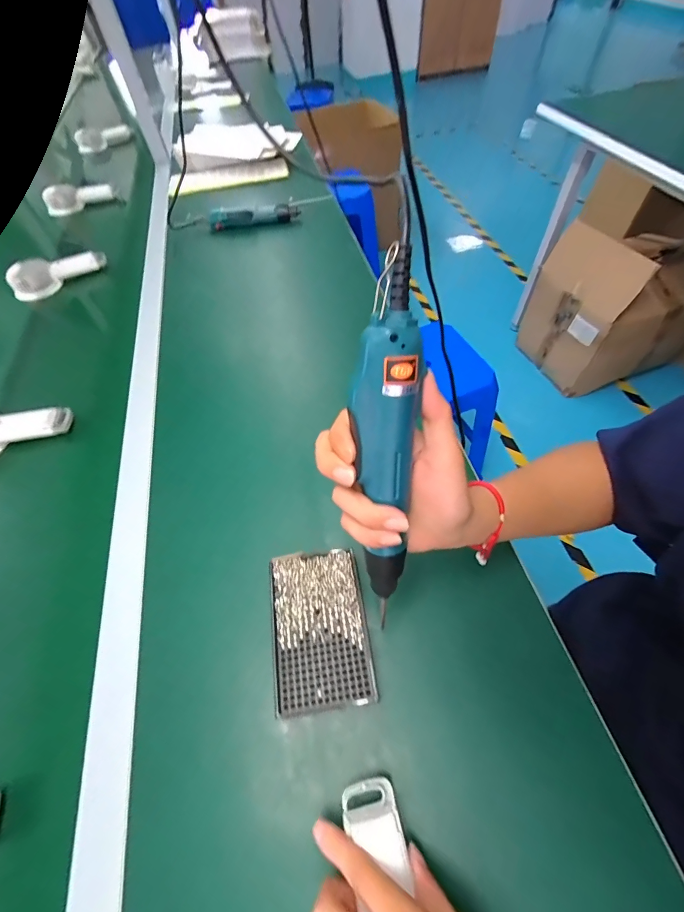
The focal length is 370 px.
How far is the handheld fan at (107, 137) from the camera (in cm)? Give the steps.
Edge pixels: (74, 140), (133, 135)
True size: about 21.0 cm
Size in the image = sqrt((133 - 74)^2 + (140 - 135)^2) = 59 px
Distance = focal length * true size / size in the image = 370 * 21.0 / 59 = 131.7 cm
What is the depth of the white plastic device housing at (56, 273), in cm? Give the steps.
Edge pixels: (5, 279), (106, 265)
True size: about 21.8 cm
Size in the image = sqrt((106 - 5)^2 + (279 - 265)^2) = 102 px
Distance = focal length * true size / size in the image = 370 * 21.8 / 102 = 79.1 cm
